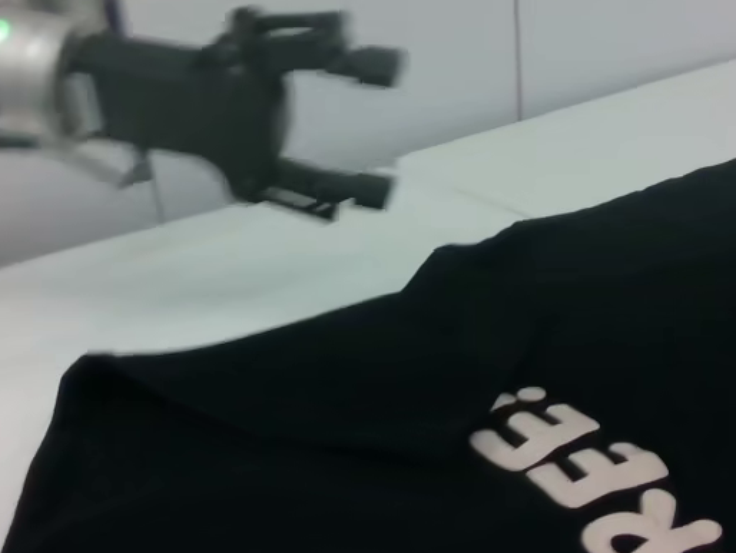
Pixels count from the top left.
Which one is more distant from the lens: the point at (89, 494) or the shirt near (477, 360)? Answer in a sentence.
When the point at (89, 494) and the shirt near (477, 360) are compared by camera distance, the farther is the shirt near (477, 360).
Which one is more distant from the lens: the point at (106, 93) or the point at (633, 451)? Answer in a sentence.
When the point at (106, 93) and the point at (633, 451) are compared by camera distance, the farther is the point at (106, 93).
Which one is more distant from the lens: the point at (510, 307) or the point at (30, 195)? Answer in a sentence.
When the point at (510, 307) and the point at (30, 195) are compared by camera distance, the farther is the point at (30, 195).
Let me know whether the point at (586, 403) is farther from the camera than 70 centimeters.
no
Find out if the point at (222, 419) is farther than 20 centimeters from the camera
yes
So how far is the shirt near (477, 360) from the point at (586, 403)? A rough figure will do. Answer in a sentence.
Measured in 3D, the distance from the shirt near (477, 360) to the point at (586, 403) is 7 centimeters.
